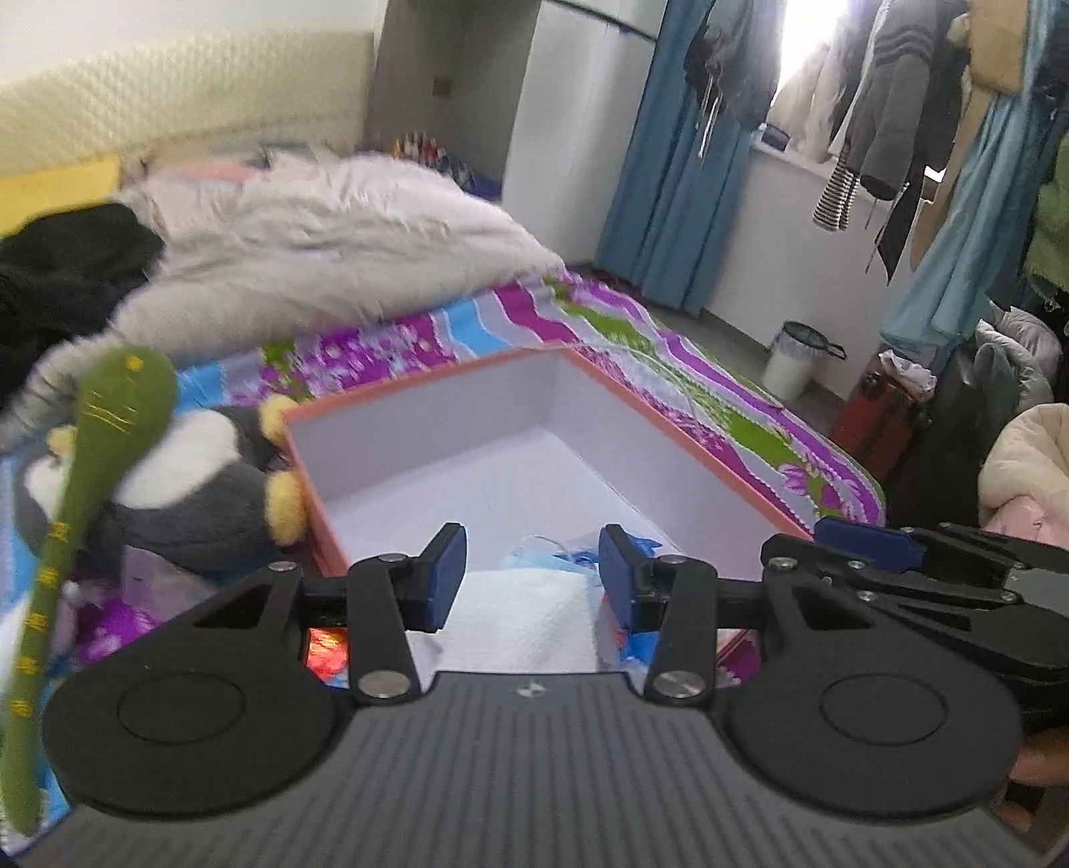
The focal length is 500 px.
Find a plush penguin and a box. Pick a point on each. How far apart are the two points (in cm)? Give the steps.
Plush penguin: at (202, 501), depth: about 30.5 cm
Box: at (518, 444), depth: about 56.6 cm
Difference in the image plane: about 22.9 cm
Depth difference = 56.6 - 30.5 = 26.1 cm
Distance = sqrt(difference in the image plane^2 + depth difference^2) = sqrt(22.9^2 + 26.1^2) = 34.7 cm
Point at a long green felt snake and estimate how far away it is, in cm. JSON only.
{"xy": [127, 396], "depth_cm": 30.1}
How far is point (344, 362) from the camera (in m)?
0.61
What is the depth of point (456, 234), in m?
0.95
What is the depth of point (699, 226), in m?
2.08
